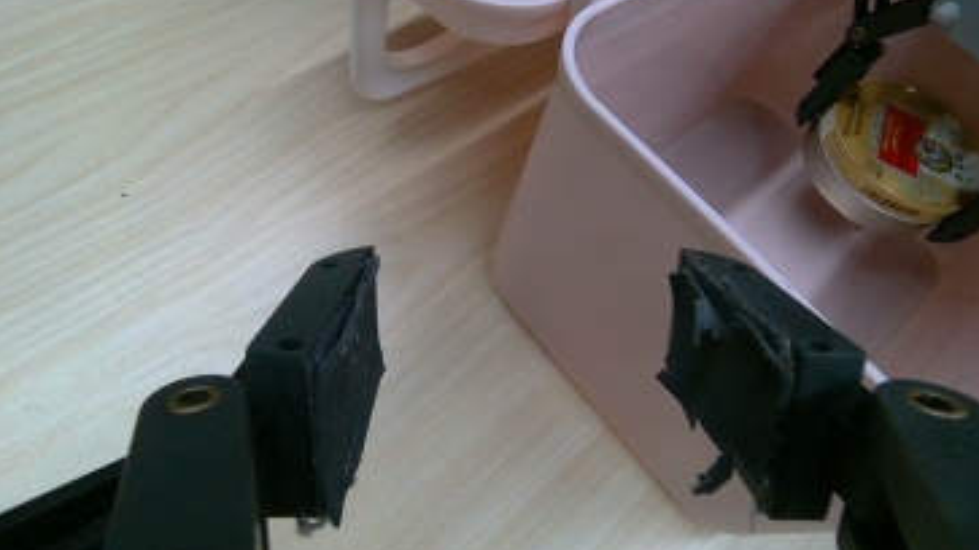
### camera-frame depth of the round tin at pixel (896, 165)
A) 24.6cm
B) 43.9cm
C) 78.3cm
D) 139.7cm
A

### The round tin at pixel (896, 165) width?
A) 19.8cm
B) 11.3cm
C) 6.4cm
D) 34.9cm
C

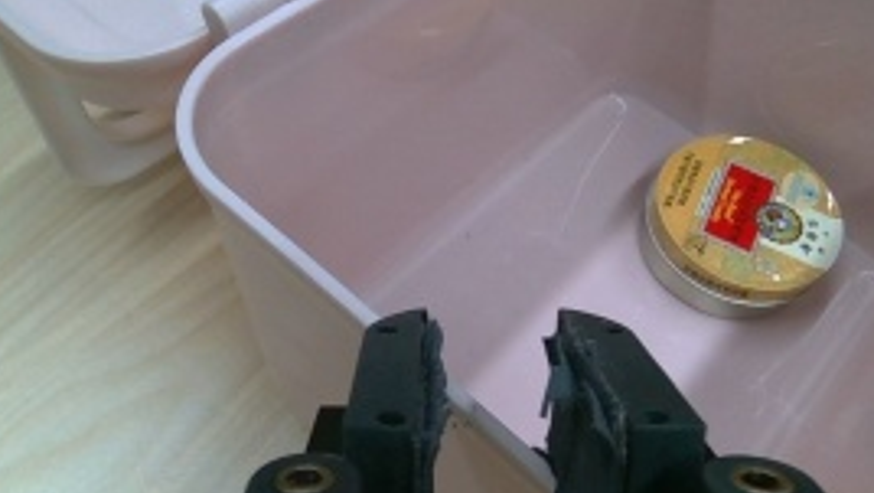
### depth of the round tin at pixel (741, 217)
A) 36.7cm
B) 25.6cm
B

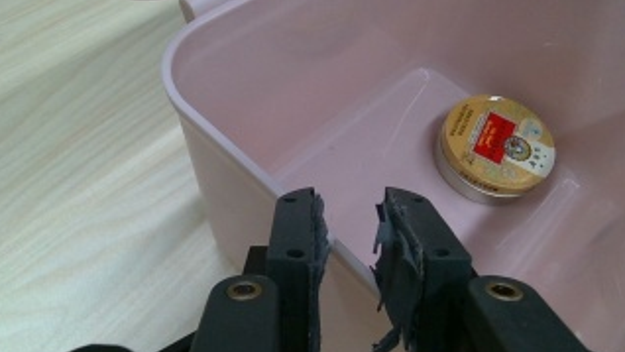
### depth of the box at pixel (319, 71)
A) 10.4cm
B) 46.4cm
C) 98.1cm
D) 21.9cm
D

